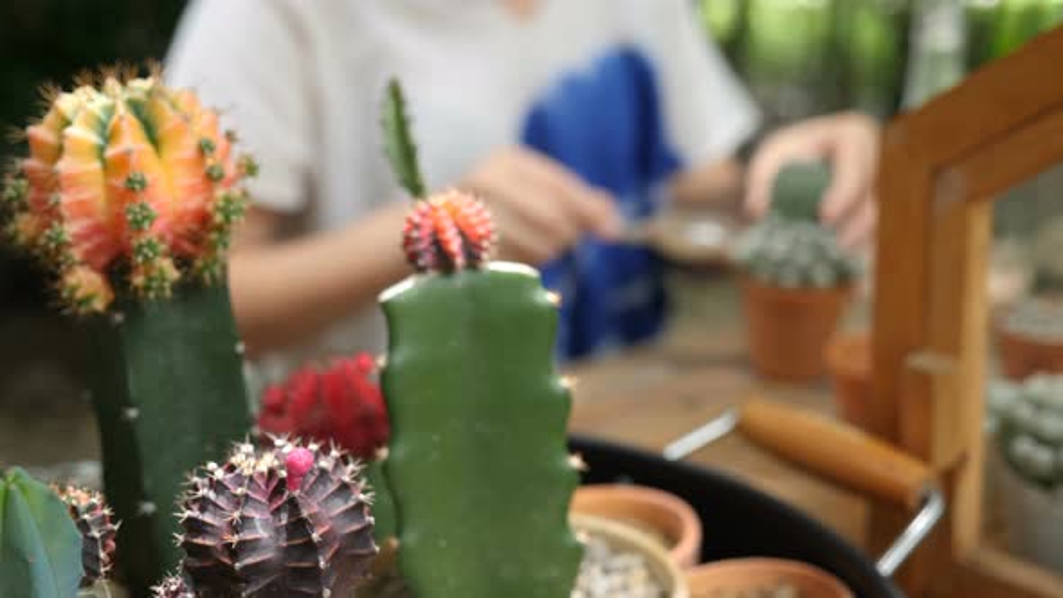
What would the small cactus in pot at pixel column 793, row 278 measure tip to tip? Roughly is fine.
Around 12 centimetres, longest side.

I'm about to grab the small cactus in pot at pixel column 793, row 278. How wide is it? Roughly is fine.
It's about 6 centimetres across.

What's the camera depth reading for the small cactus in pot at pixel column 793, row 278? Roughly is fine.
The depth is 92 centimetres.

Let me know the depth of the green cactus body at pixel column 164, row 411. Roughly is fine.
Estimated at 52 centimetres.

